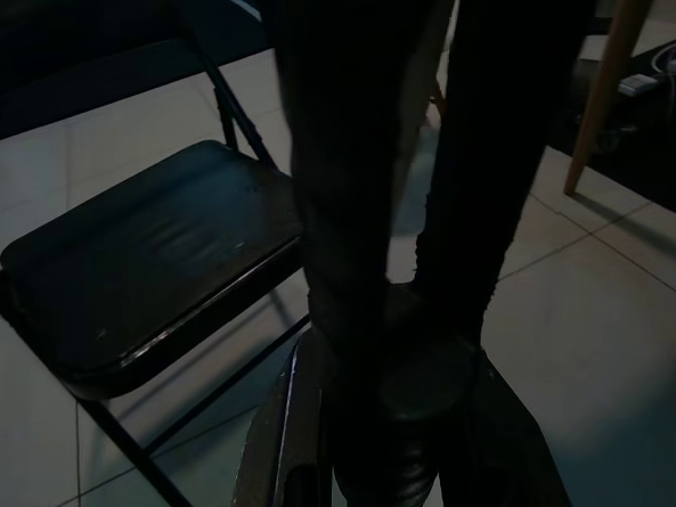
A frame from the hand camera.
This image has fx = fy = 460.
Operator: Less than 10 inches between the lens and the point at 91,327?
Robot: no
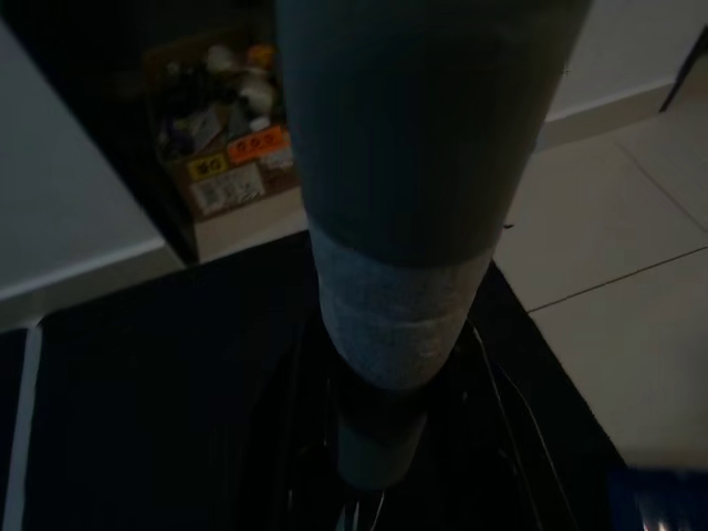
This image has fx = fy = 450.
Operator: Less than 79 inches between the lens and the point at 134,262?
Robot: yes
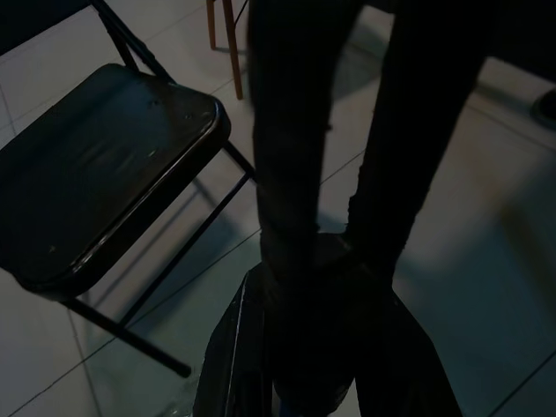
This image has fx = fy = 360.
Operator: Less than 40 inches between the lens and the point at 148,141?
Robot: yes
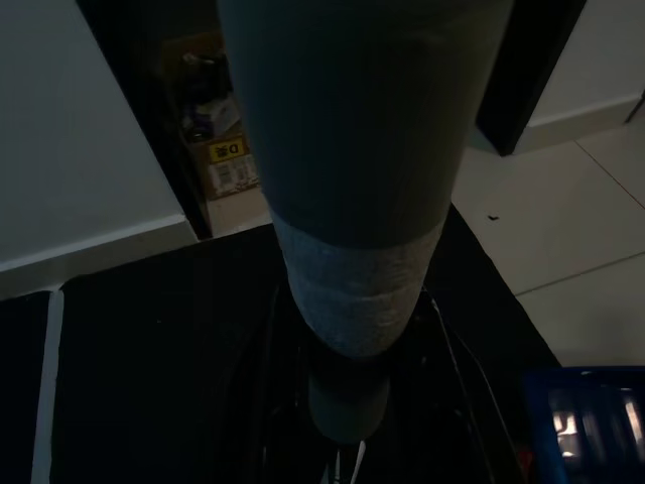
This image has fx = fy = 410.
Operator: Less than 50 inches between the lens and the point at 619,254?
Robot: yes
